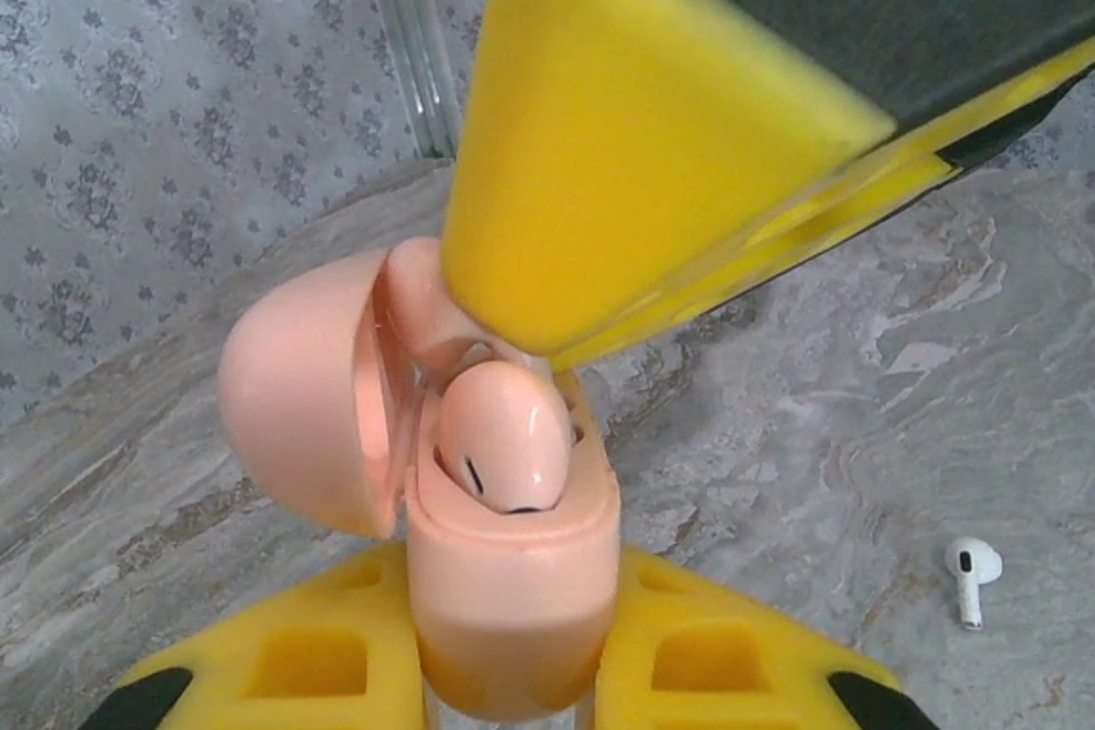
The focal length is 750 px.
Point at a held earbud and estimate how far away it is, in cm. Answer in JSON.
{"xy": [502, 434], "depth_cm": 6.6}
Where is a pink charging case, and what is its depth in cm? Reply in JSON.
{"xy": [516, 590], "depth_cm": 6.2}
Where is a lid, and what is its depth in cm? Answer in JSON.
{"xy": [299, 409], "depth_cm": 6.6}
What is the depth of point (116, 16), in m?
0.542
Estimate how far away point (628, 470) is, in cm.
33.6
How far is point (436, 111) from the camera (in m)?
0.814
